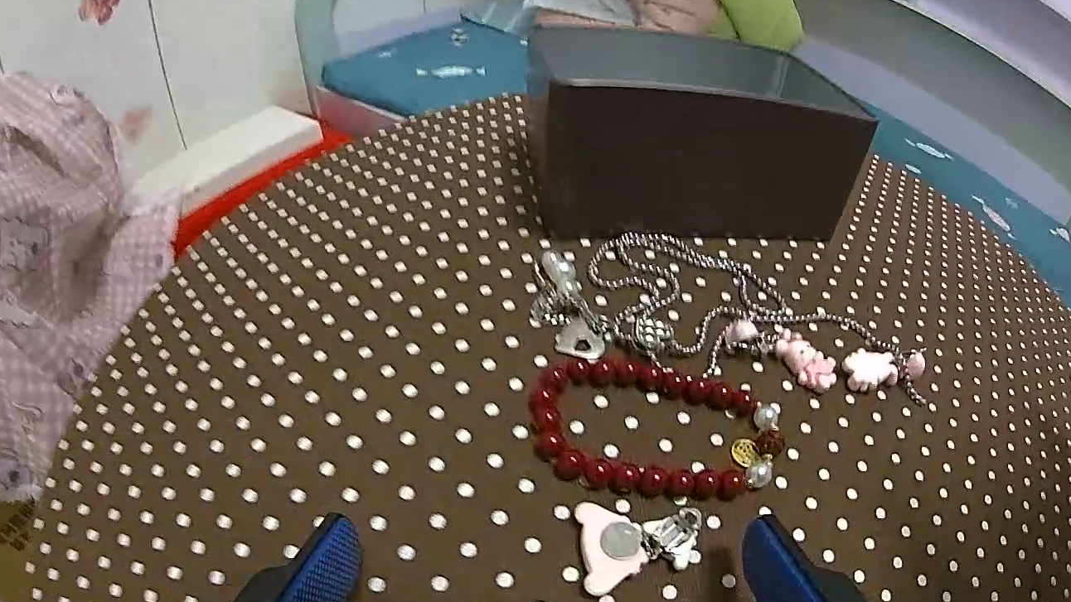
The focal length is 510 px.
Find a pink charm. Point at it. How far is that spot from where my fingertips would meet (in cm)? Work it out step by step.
Where the fingertips would meet: at (550, 510), depth ≈ 13.1 cm
Pink charm: at (613, 541), depth ≈ 12.2 cm
Forward = object depth - fingertip depth = 12.2 - 13.1 = -0.9 cm
Right of the fingertips ≈ 1.6 cm
Down from the fingertips ≈ 0.6 cm
Total distance = √(forward² + right² + down²) = √((-0.9)² + 1.6² + 0.6²) = 1.9 cm
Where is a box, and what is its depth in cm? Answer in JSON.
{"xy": [676, 134], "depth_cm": 16.7}
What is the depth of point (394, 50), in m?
1.16
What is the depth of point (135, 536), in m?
0.11
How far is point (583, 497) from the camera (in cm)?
13.5
